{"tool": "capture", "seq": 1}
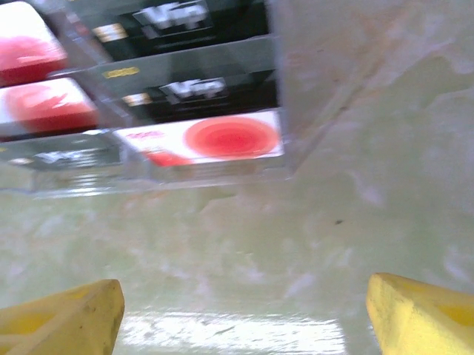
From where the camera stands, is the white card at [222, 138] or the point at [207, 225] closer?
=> The white card at [222, 138]
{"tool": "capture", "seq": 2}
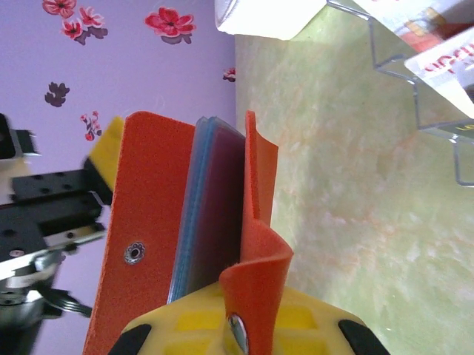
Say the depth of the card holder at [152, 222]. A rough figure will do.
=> 12 centimetres
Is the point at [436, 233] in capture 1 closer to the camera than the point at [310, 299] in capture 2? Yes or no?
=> No
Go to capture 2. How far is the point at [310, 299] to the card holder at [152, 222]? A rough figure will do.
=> 7 centimetres
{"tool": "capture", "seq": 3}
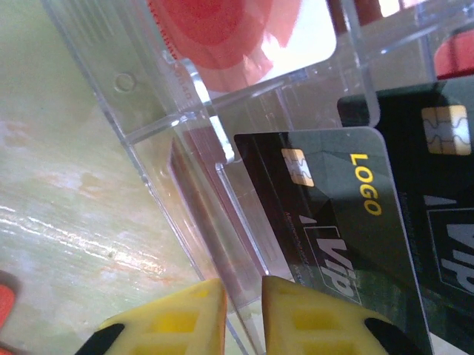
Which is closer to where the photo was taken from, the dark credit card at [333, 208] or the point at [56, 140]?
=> The dark credit card at [333, 208]
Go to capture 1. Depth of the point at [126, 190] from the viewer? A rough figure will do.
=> 21 centimetres
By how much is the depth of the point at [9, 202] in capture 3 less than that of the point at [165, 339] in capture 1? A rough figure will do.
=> 9 centimetres
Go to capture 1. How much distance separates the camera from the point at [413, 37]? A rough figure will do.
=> 18 centimetres
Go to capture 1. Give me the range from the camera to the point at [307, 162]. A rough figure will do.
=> 19 centimetres
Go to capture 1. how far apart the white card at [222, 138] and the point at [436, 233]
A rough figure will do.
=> 14 centimetres
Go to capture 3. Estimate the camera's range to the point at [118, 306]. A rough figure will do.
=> 13 centimetres
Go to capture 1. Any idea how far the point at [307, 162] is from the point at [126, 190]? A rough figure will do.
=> 13 centimetres
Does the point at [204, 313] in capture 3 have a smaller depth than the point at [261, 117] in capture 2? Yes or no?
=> Yes
